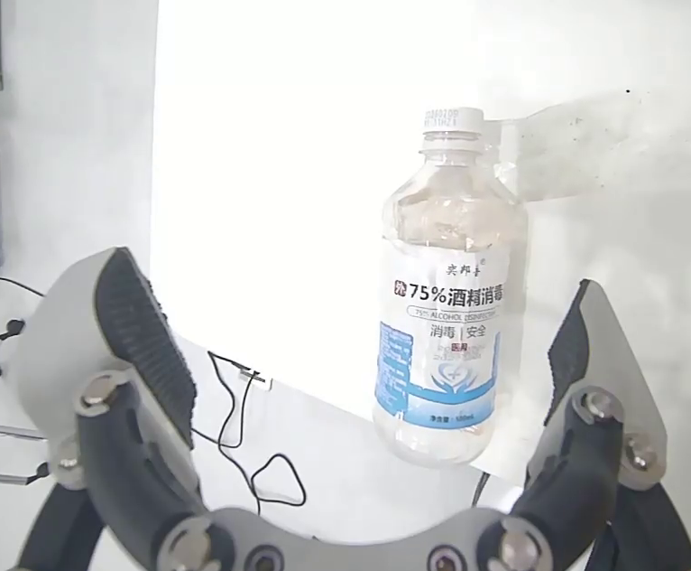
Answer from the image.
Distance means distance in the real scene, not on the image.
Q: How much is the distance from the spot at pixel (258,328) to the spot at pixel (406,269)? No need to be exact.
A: 16 centimetres
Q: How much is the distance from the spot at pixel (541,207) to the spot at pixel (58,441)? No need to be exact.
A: 23 centimetres
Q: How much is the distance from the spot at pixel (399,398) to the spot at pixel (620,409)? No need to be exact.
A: 14 centimetres
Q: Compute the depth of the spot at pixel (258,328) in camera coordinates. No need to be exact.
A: 34 centimetres
